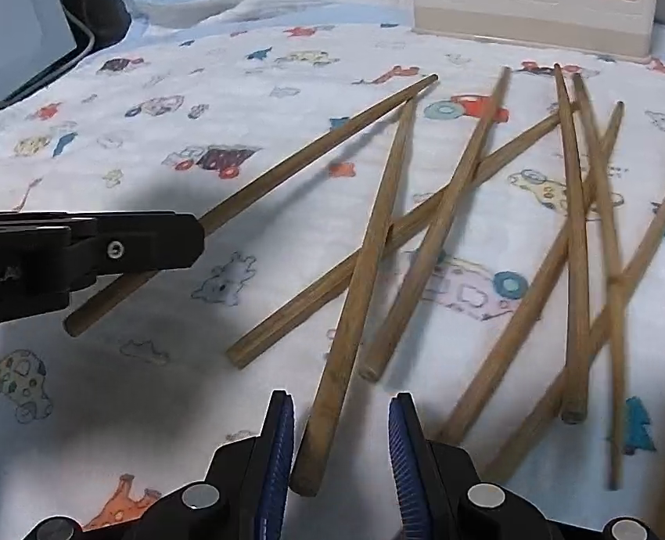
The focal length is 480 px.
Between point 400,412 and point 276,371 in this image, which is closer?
point 400,412

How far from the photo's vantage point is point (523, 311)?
0.147m

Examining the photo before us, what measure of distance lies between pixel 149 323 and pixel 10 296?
0.321ft

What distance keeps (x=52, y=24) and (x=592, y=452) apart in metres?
0.651

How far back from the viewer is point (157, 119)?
0.300 meters

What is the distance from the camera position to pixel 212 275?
7.31 inches

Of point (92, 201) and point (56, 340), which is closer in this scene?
point (56, 340)

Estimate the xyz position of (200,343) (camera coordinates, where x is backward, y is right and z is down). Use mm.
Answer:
(-162, -46, 25)

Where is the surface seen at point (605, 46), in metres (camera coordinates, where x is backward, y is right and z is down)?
(-0.289, 0.201, -0.168)

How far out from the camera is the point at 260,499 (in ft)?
0.248

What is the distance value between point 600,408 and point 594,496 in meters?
0.027

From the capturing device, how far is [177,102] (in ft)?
1.033

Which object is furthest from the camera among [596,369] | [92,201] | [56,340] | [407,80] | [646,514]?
[407,80]

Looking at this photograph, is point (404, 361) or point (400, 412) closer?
point (400, 412)

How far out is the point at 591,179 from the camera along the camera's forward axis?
188 mm

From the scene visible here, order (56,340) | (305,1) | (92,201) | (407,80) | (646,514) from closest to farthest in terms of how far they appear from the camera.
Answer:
(646,514), (56,340), (92,201), (407,80), (305,1)

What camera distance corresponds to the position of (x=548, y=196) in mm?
188

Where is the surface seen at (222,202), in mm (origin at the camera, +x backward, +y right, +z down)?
(-204, -47, -29)

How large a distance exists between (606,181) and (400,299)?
11.2cm

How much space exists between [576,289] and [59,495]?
0.608 ft

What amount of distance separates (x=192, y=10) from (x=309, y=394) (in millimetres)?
469

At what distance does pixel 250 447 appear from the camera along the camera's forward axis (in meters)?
0.091

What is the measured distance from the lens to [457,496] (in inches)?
3.02
